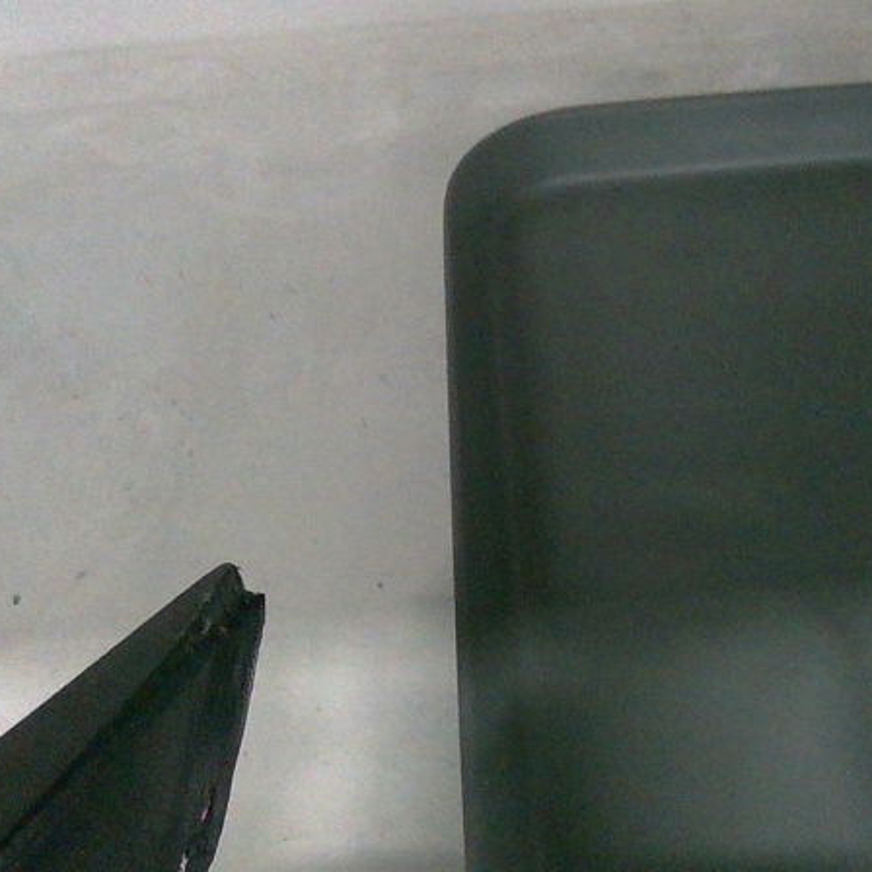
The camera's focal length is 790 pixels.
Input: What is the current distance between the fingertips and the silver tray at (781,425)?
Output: roughly 7.0 centimeters
